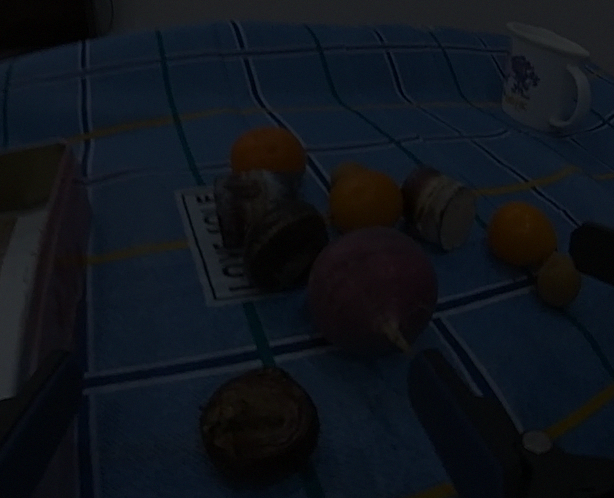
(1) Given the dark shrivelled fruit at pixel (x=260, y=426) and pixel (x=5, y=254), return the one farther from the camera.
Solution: pixel (x=5, y=254)
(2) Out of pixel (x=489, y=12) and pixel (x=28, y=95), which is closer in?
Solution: pixel (x=28, y=95)
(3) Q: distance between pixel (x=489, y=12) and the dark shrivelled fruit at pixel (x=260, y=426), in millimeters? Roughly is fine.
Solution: 1380 mm
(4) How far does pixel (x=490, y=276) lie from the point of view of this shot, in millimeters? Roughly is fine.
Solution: 217 mm
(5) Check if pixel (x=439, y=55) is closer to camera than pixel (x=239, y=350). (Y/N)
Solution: N
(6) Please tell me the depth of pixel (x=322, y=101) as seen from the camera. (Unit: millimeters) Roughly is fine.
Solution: 384 mm
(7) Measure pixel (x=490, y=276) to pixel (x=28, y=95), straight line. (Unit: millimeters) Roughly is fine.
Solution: 394 mm
